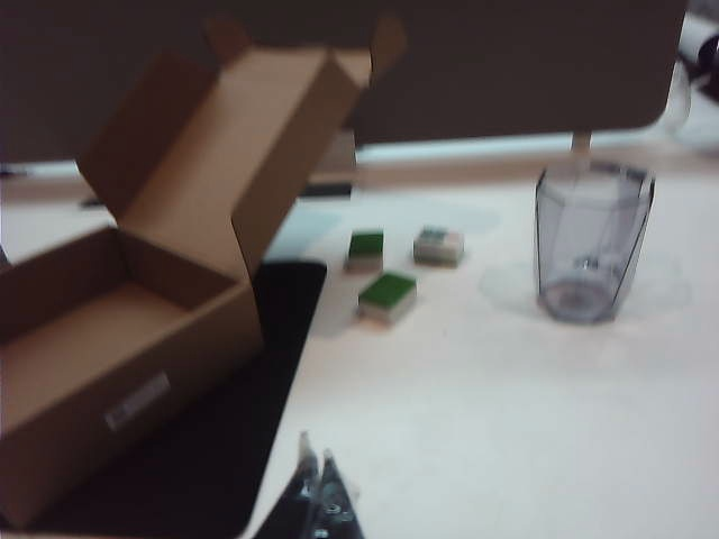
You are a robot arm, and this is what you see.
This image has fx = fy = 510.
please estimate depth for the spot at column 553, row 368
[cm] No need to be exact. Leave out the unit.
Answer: 36
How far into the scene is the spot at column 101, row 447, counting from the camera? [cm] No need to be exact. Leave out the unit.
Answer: 31
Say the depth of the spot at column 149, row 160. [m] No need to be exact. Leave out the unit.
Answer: 0.49
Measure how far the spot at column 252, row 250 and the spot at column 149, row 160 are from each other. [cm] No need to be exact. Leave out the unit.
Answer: 20
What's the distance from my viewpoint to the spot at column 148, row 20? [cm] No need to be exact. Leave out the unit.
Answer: 68
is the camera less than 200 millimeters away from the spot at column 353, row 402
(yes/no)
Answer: No
